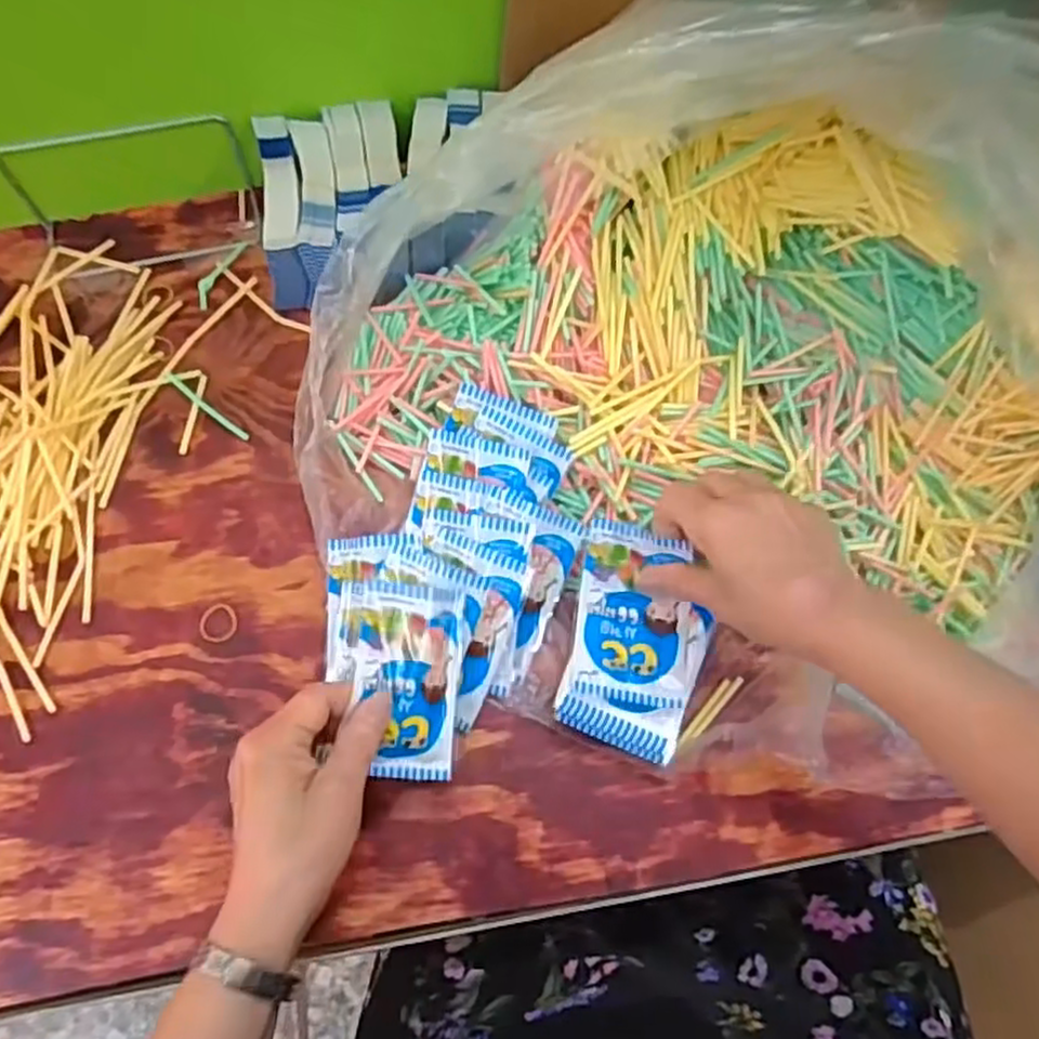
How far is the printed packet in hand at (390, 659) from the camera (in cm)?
43.0
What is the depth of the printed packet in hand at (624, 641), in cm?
45.9
